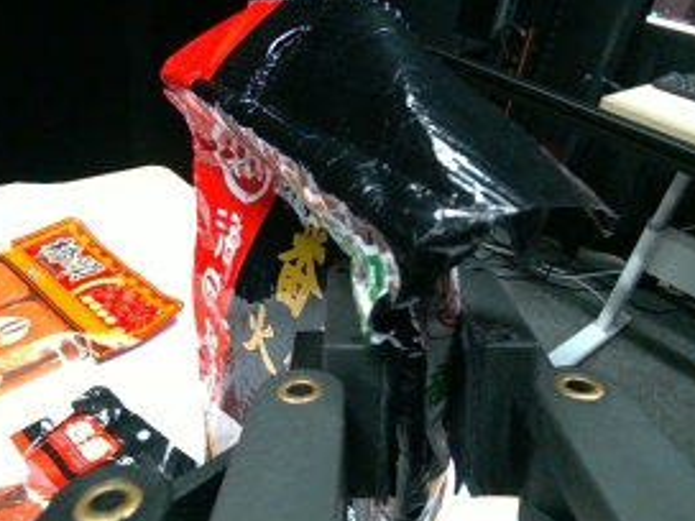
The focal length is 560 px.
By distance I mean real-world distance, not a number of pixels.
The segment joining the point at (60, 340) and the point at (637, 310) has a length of 1.862 m.
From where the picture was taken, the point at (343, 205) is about 0.076 m away.
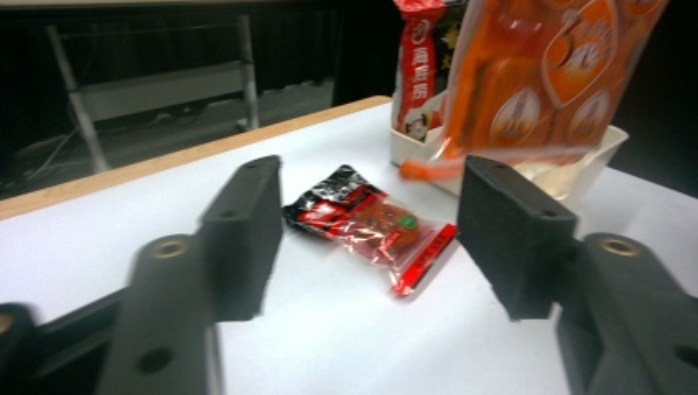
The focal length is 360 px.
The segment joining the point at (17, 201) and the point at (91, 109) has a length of 1.365 m.
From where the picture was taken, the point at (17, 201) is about 0.382 m away.
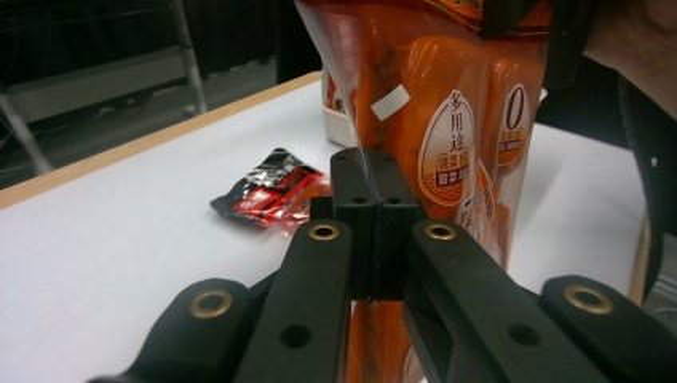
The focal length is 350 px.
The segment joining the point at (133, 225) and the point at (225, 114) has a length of 0.274 m.
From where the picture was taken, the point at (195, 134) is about 0.477 m away.
